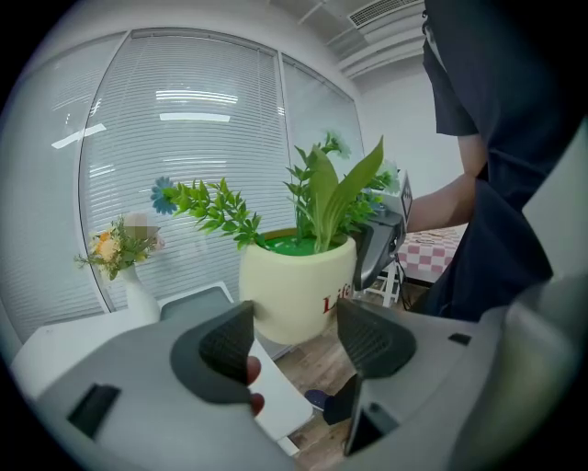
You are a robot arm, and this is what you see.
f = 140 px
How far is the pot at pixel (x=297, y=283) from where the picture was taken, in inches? 3 in
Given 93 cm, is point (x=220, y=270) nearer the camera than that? Yes
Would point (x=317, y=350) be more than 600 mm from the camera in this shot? Yes
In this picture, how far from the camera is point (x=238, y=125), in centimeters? 53 cm
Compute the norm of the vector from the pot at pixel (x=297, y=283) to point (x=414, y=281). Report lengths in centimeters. 181 cm
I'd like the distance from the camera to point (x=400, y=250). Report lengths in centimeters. 77 cm
